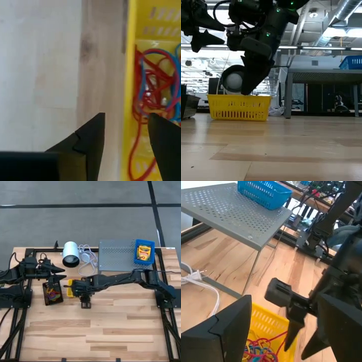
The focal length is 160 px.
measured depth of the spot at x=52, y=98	6.9 inches.
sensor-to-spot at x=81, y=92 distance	6.8 inches.
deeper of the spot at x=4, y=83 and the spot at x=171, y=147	The spot at x=4, y=83.
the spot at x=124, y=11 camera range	6.7 inches.
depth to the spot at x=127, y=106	4.2 inches.
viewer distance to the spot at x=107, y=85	6.7 inches.
